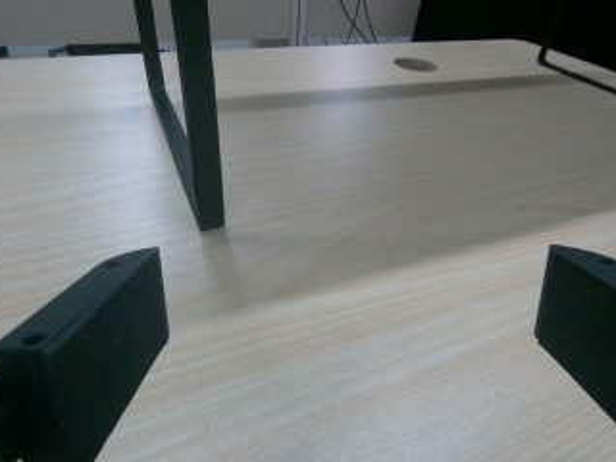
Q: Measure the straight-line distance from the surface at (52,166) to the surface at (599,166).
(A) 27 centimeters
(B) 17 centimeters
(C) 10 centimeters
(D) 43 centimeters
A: D
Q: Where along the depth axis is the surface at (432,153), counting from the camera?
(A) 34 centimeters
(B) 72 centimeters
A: A
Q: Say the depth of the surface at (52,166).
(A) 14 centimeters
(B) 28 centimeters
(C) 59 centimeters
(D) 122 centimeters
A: B
